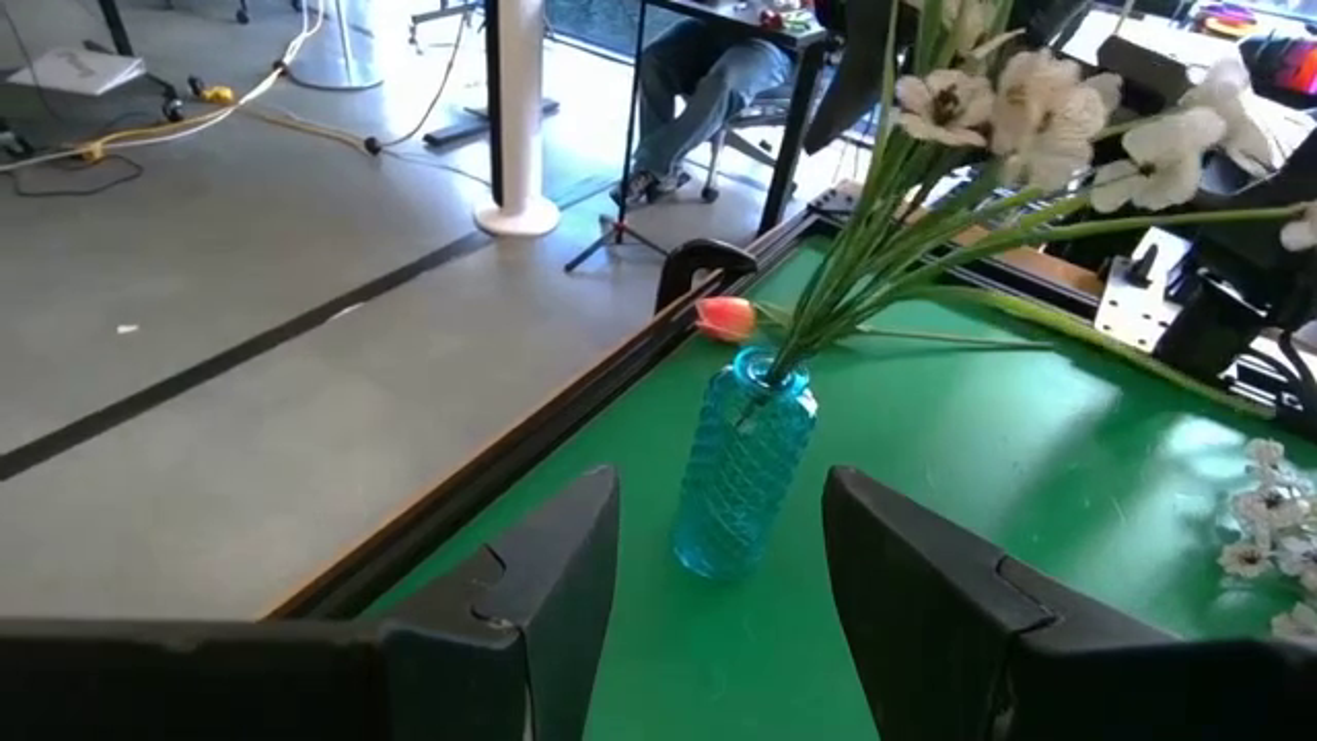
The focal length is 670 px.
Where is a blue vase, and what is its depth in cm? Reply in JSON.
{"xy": [745, 464], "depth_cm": 31.2}
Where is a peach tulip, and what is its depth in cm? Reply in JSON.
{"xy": [719, 320], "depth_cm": 52.1}
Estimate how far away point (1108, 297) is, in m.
0.647
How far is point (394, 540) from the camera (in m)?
0.345
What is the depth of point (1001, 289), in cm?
64.5
